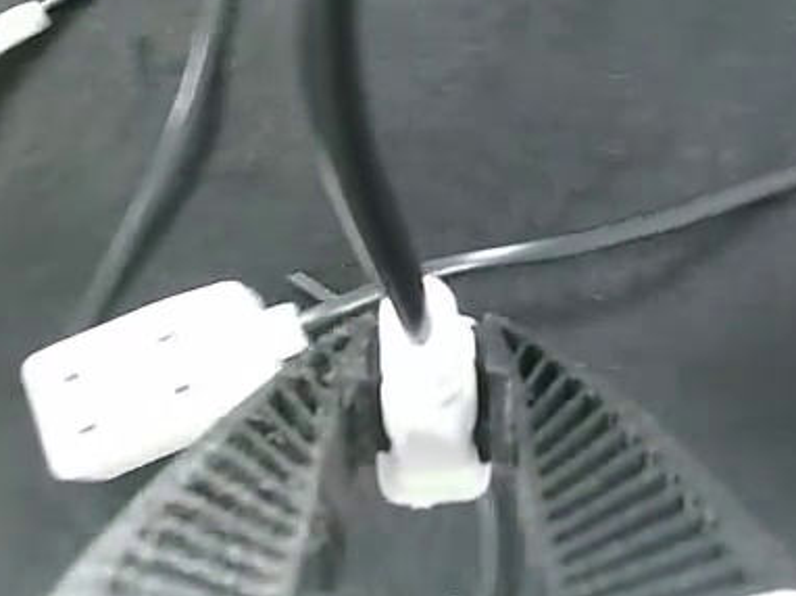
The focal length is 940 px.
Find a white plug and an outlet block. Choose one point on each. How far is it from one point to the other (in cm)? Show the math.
White plug: pixel (428, 405), depth ≈ 11.9 cm
Outlet block: pixel (157, 378), depth ≈ 19.9 cm
Offset in the image plane ≈ 6.3 cm
Depth offset = 19.9 - 11.9 = 8.0 cm
Total distance = √(offset in the image plane² + depth offset²) = √(6.3² + 8.0²) = 10.2 cm
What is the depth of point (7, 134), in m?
0.239
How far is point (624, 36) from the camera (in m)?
0.234
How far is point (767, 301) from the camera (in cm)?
21.3
